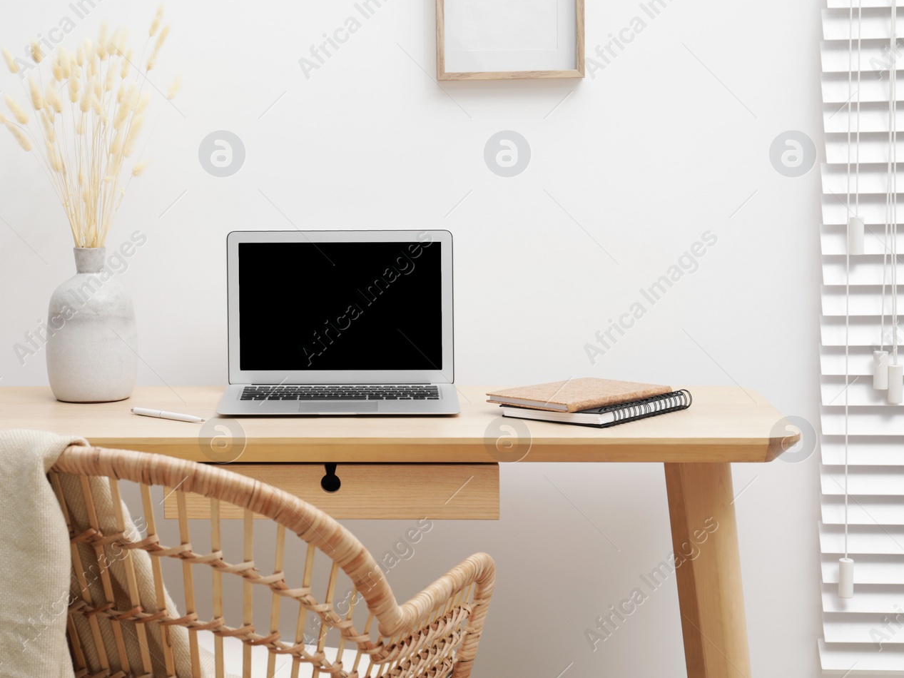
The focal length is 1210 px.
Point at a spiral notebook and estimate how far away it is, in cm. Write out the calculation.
Pixel: (608, 411)
Edges: (502, 413), (690, 404)
Apparent size = √((690 − 502)² + (413 − 404)²) = 188 px
Physical size ≈ 25.1 cm
Distance from the camera = focal length × physical size / apparent size = 1210 × 25.1 / 188 = 161.5 cm
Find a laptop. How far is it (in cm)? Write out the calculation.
Pixel: (339, 324)
Edges: (227, 324), (451, 322)
Apparent size = √((451 − 227)² + (324 − 322)²) = 224 px
Physical size ≈ 32.9 cm
Distance from the camera = focal length × physical size / apparent size = 1210 × 32.9 / 224 = 177.7 cm
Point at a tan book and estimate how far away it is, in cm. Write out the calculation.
Pixel: (576, 392)
Edges: (489, 397), (669, 388)
Apparent size = √((669 − 489)² + (397 − 388)²) = 180 px
Physical size ≈ 24.7 cm
Distance from the camera = focal length × physical size / apparent size = 1210 × 24.7 / 180 = 166.0 cm
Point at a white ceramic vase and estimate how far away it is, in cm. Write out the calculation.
Pixel: (91, 335)
Edges: (90, 248), (93, 402)
Apparent size = √((93 − 90)² + (402 − 248)²) = 154 px
Physical size ≈ 22.4 cm
Distance from the camera = focal length × physical size / apparent size = 1210 × 22.4 / 154 = 176.0 cm
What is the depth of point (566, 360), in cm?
194.7
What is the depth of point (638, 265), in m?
1.929
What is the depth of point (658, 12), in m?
1.907
